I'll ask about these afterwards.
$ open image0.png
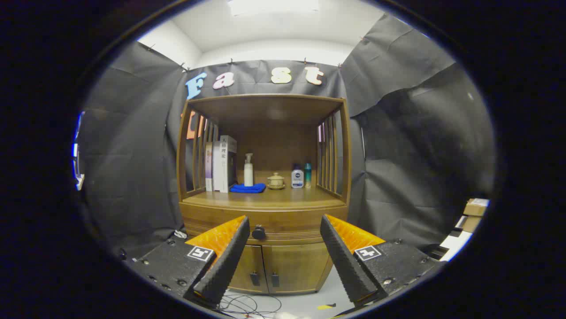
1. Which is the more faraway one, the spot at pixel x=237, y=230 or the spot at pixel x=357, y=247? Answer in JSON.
{"answer": "spot at pixel x=237, y=230"}
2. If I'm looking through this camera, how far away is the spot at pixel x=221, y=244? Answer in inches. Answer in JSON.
{"answer_in": 3.4}
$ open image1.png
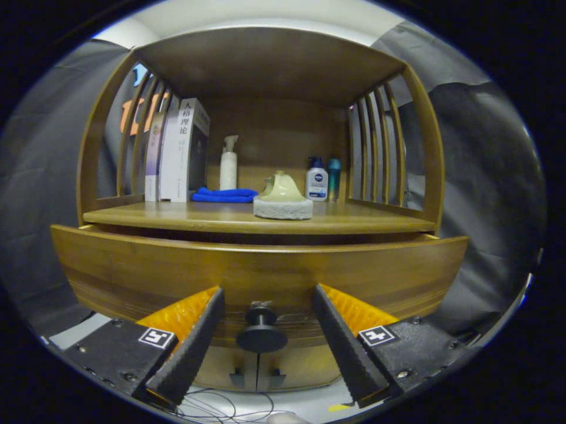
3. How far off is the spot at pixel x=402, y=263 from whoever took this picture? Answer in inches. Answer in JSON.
{"answer_in": 6.2}
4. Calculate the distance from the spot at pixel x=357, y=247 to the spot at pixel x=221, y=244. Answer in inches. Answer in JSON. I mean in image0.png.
{"answer_in": 4.0}
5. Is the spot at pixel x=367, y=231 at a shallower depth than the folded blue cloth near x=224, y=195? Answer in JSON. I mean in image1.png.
{"answer": true}
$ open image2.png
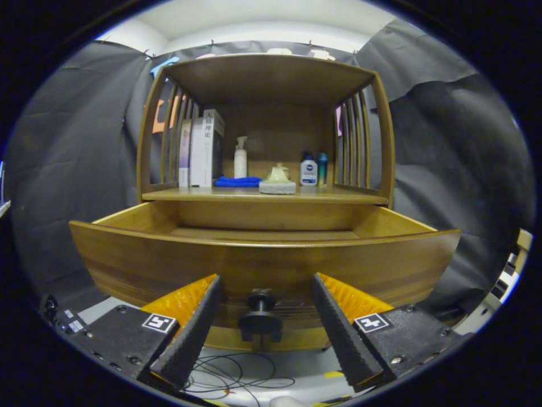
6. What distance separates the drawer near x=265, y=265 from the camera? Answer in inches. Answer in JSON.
{"answer_in": 5.6}
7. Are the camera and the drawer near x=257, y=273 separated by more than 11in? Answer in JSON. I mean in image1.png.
{"answer": false}
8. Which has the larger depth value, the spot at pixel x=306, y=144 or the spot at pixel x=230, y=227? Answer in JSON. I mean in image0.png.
{"answer": "spot at pixel x=306, y=144"}
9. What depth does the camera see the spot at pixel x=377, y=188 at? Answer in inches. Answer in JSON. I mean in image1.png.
{"answer_in": 16.7}
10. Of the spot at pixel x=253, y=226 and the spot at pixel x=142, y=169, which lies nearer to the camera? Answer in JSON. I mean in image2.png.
{"answer": "spot at pixel x=142, y=169"}
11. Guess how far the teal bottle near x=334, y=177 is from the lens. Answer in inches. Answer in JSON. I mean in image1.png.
{"answer_in": 21.5}
